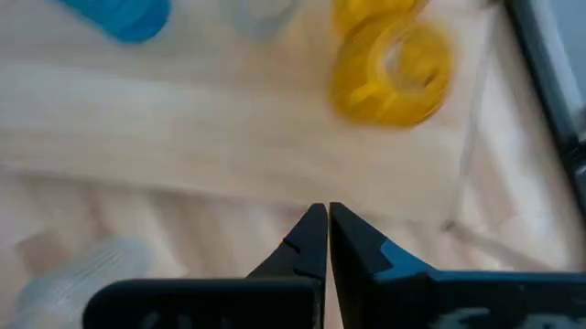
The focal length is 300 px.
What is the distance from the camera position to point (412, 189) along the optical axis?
0.266 metres

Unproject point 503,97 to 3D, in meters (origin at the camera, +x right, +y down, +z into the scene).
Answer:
(0.216, -0.072, 0.313)

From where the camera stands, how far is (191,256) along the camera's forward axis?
0.301m

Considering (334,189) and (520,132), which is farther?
(520,132)

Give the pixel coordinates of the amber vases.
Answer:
(394, 68)

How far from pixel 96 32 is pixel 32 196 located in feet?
0.568

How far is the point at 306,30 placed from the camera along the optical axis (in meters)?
0.247

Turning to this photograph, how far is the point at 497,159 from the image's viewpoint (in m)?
0.318

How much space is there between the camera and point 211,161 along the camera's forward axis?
0.250 metres

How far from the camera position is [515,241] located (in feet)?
1.077

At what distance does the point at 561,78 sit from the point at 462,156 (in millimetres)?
149

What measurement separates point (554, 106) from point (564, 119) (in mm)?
17

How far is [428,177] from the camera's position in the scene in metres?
0.266

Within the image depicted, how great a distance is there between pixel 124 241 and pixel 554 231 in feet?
1.512

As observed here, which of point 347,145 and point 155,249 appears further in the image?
point 155,249

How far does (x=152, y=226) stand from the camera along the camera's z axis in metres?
0.295

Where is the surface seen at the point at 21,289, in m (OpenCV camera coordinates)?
(-0.271, 0.121, 0.290)

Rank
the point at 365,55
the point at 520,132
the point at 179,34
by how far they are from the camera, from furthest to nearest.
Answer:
the point at 520,132
the point at 179,34
the point at 365,55
